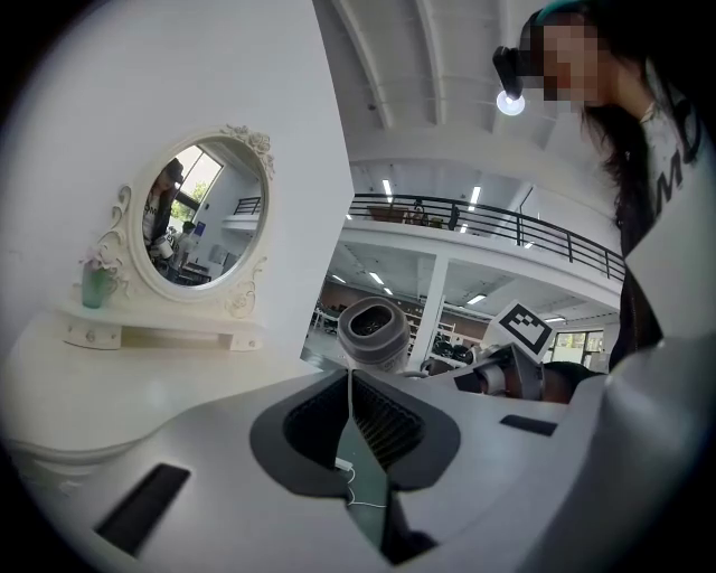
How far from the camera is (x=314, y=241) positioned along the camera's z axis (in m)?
1.079

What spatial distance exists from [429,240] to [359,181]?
3.470m

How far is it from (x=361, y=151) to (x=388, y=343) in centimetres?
537.2

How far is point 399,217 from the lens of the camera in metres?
3.198

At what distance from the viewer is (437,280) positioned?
259.9 centimetres

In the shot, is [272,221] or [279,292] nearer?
[272,221]

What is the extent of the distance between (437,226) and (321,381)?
386.1 centimetres

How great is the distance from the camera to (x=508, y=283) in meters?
3.037

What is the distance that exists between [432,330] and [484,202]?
397.9cm

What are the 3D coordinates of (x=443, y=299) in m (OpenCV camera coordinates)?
(1.422, 0.227, 2.576)

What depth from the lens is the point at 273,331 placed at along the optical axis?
900 mm

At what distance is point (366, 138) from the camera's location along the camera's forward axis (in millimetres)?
3833

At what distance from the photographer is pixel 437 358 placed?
2.441 metres

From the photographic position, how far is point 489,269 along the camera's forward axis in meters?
2.390

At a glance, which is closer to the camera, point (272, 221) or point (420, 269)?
point (272, 221)

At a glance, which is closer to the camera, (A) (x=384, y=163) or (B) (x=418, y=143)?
(B) (x=418, y=143)

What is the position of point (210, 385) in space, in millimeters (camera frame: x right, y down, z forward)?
(-386, 266, 324)

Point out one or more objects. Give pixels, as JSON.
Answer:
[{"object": "oval mirror", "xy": [200, 217]}, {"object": "small mint cup", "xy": [99, 287]}]
